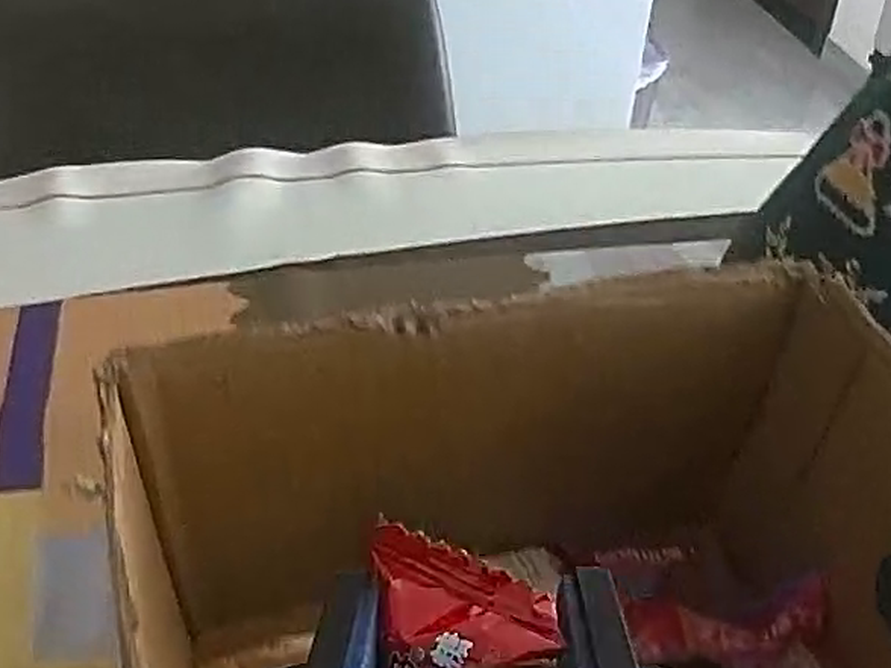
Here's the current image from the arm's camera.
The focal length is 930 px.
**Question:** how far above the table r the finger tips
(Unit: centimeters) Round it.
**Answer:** about 21 cm

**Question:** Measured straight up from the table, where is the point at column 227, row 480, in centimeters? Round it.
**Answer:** about 10 cm

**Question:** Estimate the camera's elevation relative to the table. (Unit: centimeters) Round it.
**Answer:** about 32 cm

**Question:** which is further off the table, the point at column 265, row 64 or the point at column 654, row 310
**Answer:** the point at column 654, row 310

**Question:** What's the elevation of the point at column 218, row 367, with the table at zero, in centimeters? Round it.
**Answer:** about 14 cm

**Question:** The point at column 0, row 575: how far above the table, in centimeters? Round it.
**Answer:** about 0 cm

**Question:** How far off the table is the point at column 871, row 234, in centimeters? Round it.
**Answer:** about 12 cm

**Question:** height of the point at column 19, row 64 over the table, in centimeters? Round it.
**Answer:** about 6 cm

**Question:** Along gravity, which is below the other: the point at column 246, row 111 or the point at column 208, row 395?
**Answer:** the point at column 246, row 111

